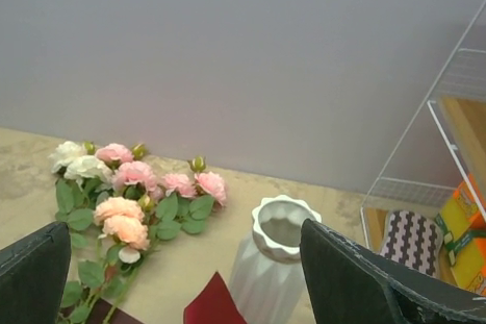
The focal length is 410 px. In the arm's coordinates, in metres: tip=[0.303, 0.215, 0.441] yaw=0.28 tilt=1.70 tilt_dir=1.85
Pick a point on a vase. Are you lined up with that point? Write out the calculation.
Vase: pixel (273, 262)
Going straight down, the gripper lands: below the picture
Gap right in the picture ~ 0.089 m
Gap up in the picture ~ 0.138 m
Picture right, in the arm's axes = (cos(yaw), sin(yaw)) = (cos(0.28), sin(0.28)) = (0.961, 0.276)
Picture up, in the arm's axes = (-sin(yaw), cos(yaw)) = (-0.276, 0.961)
Move = gap right * picture right + gap up * picture up = 0.089 * (0.961, 0.276) + 0.138 * (-0.276, 0.961) = (0.047, 0.157) m
Goal = tip + move = (0.303, 0.215) + (0.047, 0.157) = (0.350, 0.372) m
Length of the move = sqrt(0.047**2 + 0.157**2) = 0.164 m
Lined up (within 0.02 m)? 0.164 >= 0.02, so no
